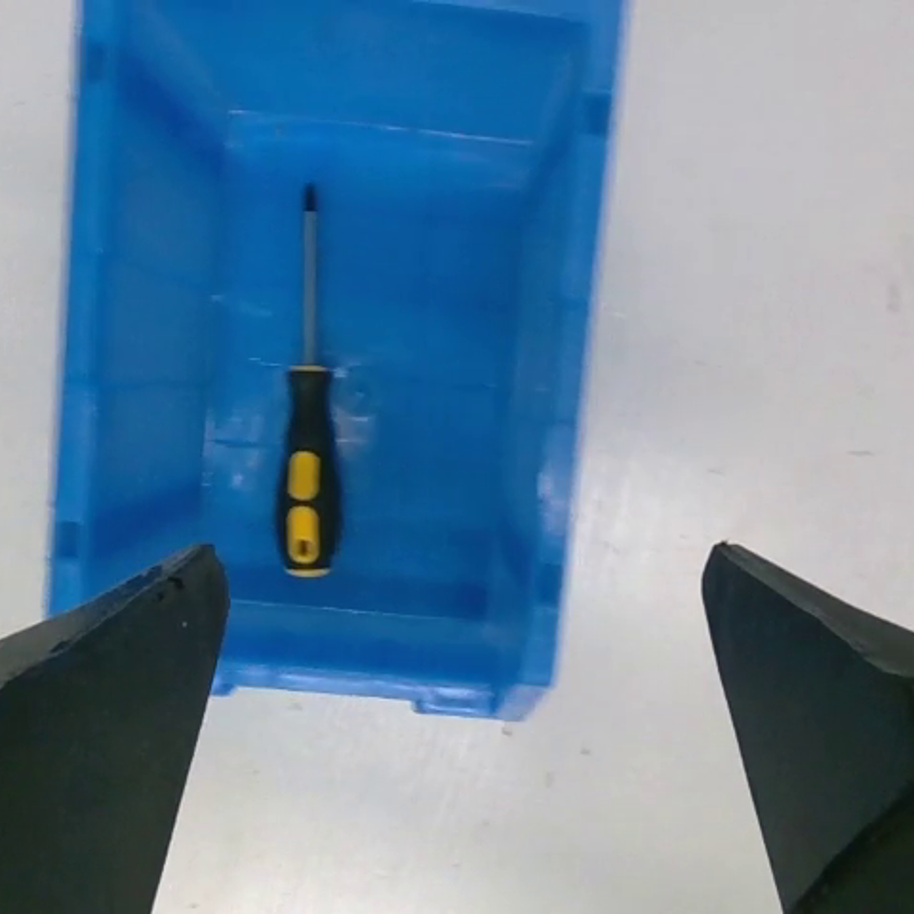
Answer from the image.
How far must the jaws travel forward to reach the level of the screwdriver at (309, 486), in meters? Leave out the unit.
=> 0.119
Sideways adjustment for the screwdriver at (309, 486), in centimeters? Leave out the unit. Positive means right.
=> -6.4
